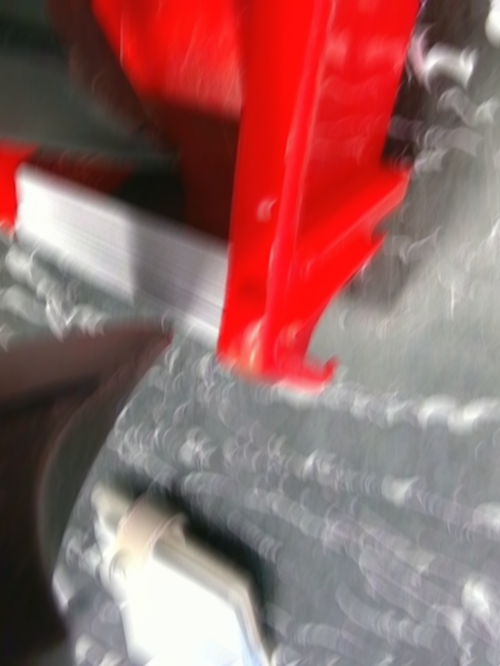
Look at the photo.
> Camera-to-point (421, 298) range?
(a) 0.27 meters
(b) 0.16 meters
b
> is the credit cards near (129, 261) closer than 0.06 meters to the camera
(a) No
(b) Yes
a
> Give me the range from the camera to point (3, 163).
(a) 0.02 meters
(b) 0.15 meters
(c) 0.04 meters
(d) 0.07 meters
b
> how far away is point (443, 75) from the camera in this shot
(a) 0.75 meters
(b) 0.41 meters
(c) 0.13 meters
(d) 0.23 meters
c
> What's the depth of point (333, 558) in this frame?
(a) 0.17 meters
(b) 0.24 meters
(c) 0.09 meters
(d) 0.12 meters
b
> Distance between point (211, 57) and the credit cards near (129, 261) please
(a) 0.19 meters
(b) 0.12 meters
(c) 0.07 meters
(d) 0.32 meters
c
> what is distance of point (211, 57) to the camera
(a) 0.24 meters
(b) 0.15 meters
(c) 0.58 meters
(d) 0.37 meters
b
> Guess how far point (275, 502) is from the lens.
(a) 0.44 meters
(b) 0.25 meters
b
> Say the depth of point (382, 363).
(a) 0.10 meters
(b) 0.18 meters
b
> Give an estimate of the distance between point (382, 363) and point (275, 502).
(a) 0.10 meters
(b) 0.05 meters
a
